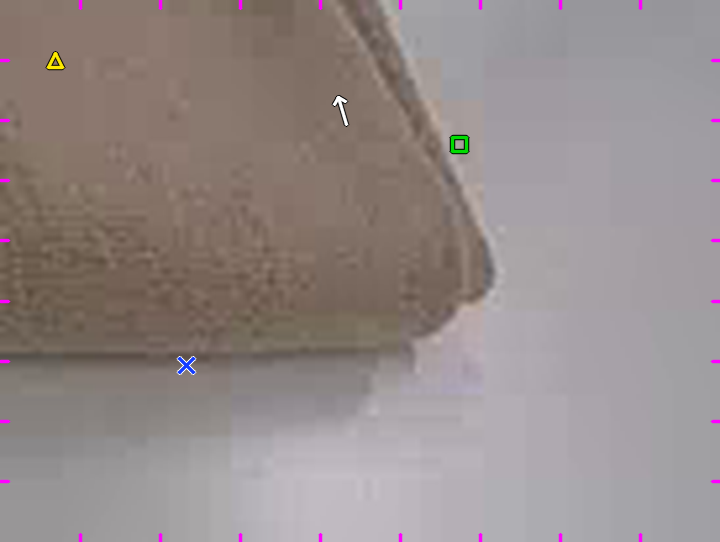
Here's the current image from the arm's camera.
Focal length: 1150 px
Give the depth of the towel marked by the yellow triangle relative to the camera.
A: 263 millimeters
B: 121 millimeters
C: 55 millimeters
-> A
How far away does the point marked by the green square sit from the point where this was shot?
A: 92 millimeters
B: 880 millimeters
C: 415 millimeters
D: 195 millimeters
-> C
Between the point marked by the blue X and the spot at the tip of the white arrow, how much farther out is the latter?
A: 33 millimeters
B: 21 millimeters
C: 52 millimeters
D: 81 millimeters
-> C
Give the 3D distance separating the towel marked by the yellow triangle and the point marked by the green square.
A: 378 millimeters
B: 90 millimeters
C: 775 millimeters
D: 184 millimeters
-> D
